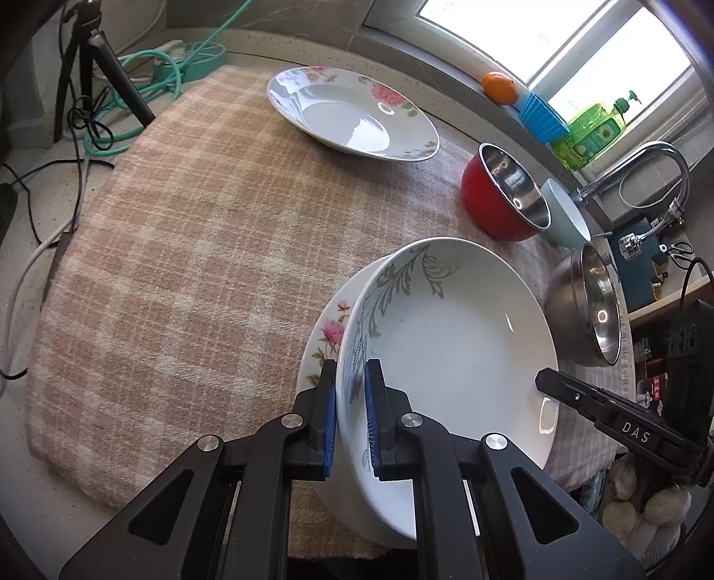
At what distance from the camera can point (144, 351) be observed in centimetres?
12.3

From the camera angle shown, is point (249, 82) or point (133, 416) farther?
point (249, 82)

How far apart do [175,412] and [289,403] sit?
0.068 metres

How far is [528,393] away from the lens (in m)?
0.163

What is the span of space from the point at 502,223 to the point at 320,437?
0.240m

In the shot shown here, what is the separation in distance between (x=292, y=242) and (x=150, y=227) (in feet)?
0.343

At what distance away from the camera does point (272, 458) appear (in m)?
0.060

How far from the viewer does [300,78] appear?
0.726ft

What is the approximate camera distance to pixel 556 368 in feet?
0.527

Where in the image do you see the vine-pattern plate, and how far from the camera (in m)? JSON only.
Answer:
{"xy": [451, 338], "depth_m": 0.159}

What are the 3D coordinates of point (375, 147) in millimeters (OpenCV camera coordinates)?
(23, -148, 245)

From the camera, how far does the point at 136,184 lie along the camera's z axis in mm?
148

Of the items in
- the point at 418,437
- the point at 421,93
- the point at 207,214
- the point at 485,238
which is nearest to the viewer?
the point at 418,437

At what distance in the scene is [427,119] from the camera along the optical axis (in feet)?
0.841

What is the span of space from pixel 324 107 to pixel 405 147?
9.9cm

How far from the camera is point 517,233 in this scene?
0.228 m

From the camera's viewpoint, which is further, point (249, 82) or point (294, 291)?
point (249, 82)

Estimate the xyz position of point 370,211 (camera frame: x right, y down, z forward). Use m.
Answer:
(0.014, -0.067, 0.211)
